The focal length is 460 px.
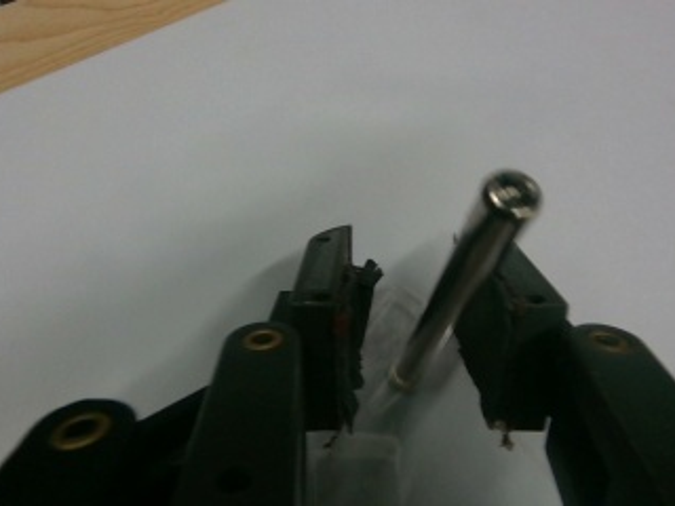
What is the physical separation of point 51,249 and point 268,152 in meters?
0.06

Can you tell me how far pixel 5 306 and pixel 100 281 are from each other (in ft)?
0.07

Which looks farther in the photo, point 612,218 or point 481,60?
point 481,60

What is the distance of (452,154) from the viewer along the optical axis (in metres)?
0.14

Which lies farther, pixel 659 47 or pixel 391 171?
pixel 659 47

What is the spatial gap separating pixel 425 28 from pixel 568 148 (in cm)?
6.7

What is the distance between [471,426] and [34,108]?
149 mm

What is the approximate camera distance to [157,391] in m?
0.10

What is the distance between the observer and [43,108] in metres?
0.14

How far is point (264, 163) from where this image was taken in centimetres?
13.2

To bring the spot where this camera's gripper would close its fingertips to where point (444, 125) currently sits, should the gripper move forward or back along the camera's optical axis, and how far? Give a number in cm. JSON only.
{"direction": "forward", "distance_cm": 2.9}

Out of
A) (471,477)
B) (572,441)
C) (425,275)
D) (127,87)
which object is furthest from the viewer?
(127,87)

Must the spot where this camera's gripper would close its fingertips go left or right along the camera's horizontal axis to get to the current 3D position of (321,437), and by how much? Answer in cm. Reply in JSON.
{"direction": "left", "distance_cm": 2.0}

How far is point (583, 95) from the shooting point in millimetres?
149

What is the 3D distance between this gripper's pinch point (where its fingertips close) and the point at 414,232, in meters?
0.02

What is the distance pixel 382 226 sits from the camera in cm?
12.4

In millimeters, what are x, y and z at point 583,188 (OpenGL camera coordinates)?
(73, 19, -132)

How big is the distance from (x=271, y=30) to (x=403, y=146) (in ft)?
0.21

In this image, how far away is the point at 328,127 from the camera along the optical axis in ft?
0.46

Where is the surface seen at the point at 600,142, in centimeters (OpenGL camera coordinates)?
(8.4, 3.5, -14.0)

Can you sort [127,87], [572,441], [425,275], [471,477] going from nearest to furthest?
[572,441] → [471,477] → [425,275] → [127,87]

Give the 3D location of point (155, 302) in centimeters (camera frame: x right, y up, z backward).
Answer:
(-4.4, -1.2, -11.2)

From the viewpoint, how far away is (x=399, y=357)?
0.316 feet

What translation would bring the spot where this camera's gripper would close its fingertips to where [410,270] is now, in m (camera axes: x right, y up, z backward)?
(0.002, 0.002, -0.006)

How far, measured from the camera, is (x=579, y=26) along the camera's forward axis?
0.17 meters

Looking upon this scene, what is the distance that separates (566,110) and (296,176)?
0.301ft

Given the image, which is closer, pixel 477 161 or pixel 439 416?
pixel 439 416
